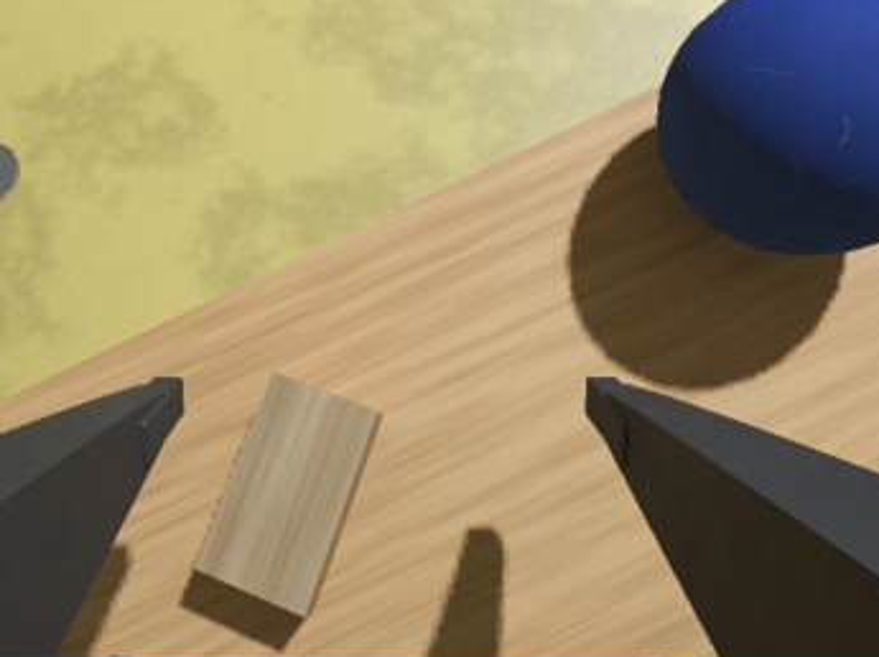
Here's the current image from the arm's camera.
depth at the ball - 146 millimetres.
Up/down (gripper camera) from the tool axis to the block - Down.
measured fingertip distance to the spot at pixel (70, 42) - 172 millimetres.
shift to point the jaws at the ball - Right 86 millimetres, up 57 millimetres.
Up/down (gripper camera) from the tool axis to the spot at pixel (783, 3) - Up.
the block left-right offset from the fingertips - Left 22 millimetres.
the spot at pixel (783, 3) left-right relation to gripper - Right.
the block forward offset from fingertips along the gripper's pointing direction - 24 millimetres.
